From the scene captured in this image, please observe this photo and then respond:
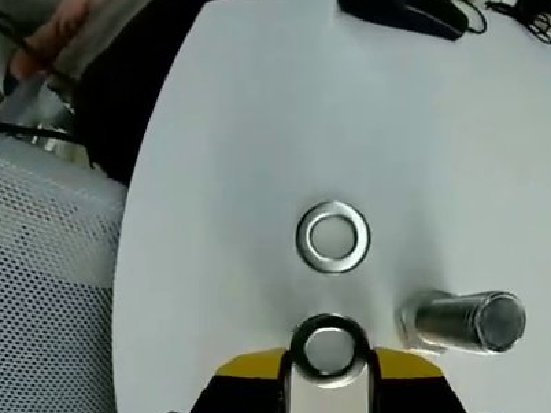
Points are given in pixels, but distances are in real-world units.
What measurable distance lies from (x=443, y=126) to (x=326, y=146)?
0.246 ft

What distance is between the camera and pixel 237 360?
0.302ft

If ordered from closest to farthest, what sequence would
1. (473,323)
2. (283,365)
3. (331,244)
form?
1. (473,323)
2. (283,365)
3. (331,244)

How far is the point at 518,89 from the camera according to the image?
0.155m

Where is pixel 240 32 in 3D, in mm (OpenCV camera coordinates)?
(-34, -147, 214)

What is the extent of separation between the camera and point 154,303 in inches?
5.67

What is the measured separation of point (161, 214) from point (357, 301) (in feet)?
0.388

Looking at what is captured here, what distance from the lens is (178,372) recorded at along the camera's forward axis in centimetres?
12.9

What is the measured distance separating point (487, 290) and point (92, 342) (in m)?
0.251

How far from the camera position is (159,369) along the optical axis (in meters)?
0.131

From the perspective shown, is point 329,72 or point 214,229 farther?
point 329,72

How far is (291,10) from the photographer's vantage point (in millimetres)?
217

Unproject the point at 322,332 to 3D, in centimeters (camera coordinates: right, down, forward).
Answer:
(2.0, 5.7, 12.2)

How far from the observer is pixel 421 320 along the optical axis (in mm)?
101

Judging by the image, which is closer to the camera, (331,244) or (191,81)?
(331,244)

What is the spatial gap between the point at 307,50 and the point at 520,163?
0.551ft

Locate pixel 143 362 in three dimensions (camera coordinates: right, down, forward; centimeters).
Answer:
(-7.7, 8.4, 13.3)

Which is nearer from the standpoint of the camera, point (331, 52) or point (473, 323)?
point (473, 323)

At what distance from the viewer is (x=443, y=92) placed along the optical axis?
0.162 metres

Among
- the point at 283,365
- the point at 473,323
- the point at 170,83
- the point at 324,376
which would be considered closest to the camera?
the point at 473,323

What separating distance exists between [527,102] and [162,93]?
28.2 cm

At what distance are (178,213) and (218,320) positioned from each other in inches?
2.50

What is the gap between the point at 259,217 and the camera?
151 mm
